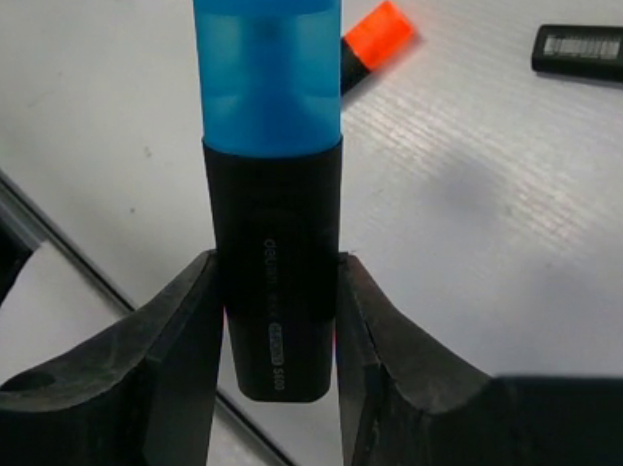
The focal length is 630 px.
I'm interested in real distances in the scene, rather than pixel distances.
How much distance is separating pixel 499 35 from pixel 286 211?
0.240 m

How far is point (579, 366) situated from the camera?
0.283m

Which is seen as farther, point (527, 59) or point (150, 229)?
point (150, 229)

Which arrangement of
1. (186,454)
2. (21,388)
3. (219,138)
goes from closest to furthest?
(21,388), (186,454), (219,138)

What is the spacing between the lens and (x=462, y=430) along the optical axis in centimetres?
3.9

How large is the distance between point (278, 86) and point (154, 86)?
1.102ft

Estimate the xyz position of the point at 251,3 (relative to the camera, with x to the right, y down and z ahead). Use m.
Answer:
(-0.010, -0.038, 0.101)

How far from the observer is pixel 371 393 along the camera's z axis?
0.231 ft

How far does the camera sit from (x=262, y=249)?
0.130m

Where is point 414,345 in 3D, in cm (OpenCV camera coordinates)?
(1.5, 1.6, 9.1)

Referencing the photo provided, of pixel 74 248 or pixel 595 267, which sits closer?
pixel 595 267

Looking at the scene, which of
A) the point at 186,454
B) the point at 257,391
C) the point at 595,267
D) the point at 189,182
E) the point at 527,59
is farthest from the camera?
the point at 189,182

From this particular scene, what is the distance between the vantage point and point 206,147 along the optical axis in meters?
0.121

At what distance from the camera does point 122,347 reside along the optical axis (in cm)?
9.0

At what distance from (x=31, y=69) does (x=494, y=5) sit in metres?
0.358

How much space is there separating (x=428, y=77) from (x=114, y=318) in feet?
0.795

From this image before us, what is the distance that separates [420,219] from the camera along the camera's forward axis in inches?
12.80

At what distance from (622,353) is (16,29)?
1.610 ft

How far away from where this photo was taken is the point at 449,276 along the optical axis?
0.314 meters

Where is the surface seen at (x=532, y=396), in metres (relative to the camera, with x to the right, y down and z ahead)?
(0.012, 0.009, 0.035)

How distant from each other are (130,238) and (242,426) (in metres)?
0.143

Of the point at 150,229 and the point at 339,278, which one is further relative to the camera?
the point at 150,229

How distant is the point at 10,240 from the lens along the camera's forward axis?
1.492 ft
